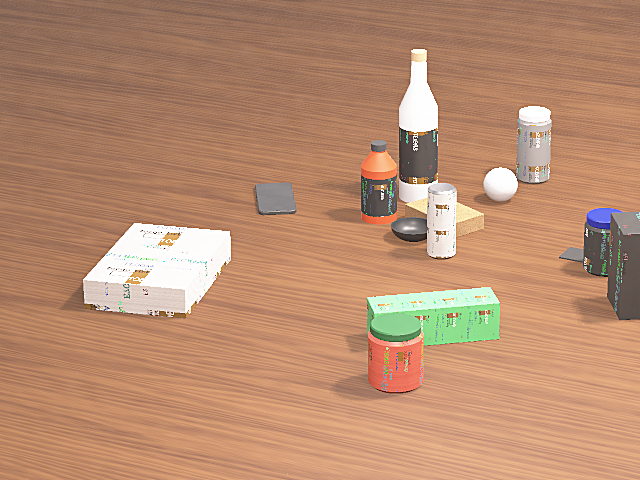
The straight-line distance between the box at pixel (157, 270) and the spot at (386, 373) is 2 feet.
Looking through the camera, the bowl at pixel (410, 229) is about 13 feet away.
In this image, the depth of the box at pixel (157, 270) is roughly 12 feet.
